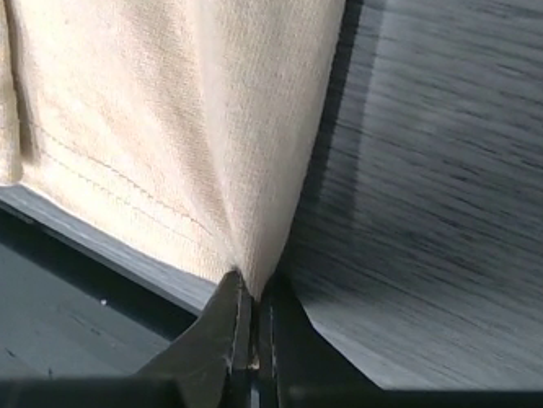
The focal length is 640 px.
Pixel <17, 294> and pixel <139, 26>: which of them is farther from the lens? Reply in plain English.
It's pixel <17, 294>.
Along the viewing direction, how far away is pixel <110, 12>? Reply in plain English.
I'd estimate 13.3 cm.
Is it pixel <370, 190> or pixel <527, 90> that's closer to the camera? Reply in plain English.
I'd say pixel <527, 90>.
i need the depth for pixel <198, 124>
Reply in plain English.
Pixel <198, 124> sits about 13.3 cm away.
Range to pixel <57, 115>? Reply in plain English.
Its depth is about 16.0 cm.
How long would a straight line from pixel <110, 12> to pixel <527, 90> be? Reply in plain English.
Approximately 8.4 cm.
